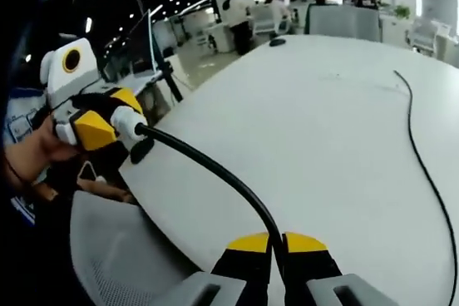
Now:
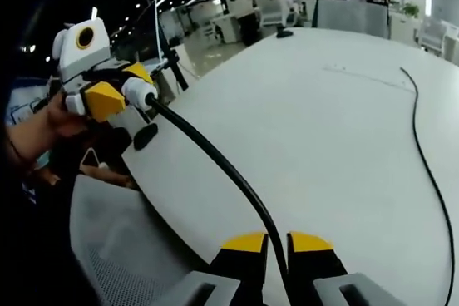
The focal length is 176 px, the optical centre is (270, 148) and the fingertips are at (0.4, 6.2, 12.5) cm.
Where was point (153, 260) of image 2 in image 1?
[153, 273]
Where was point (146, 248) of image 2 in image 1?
[147, 261]
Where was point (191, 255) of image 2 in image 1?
[190, 266]
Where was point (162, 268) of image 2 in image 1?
[162, 279]
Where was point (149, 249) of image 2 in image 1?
[150, 262]
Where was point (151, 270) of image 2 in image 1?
[152, 283]
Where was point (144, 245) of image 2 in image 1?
[144, 259]
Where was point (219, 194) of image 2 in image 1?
[216, 206]
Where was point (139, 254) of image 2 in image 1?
[140, 267]
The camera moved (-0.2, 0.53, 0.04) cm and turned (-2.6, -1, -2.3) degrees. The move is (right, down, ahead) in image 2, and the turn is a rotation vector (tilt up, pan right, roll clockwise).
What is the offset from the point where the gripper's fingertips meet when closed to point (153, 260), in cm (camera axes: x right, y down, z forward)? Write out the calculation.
Same point in image 1: (153, 273)
Lens distortion: too large to triangulate
Estimated depth ≈ 18.7 cm
Right of the camera ≈ -18.3 cm
Down from the camera ≈ 17.6 cm
From the fingertips = (right, down, depth) − fingertips = (-18.3, 17.6, 18.7) − (0.4, 6.2, 12.5) = (-18.7, 11.4, 6.2) cm
Would closing now pinch that exact spot? no
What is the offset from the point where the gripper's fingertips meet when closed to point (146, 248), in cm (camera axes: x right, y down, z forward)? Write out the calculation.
Same point in image 1: (147, 261)
Lens distortion: too large to triangulate
Estimated depth ≈ 20.1 cm
Right of the camera ≈ -20.4 cm
Down from the camera ≈ 16.5 cm
From the fingertips = (right, down, depth) − fingertips = (-20.4, 16.5, 20.1) − (0.4, 6.2, 12.5) = (-20.8, 10.3, 7.6) cm
Would closing now pinch that exact spot? no
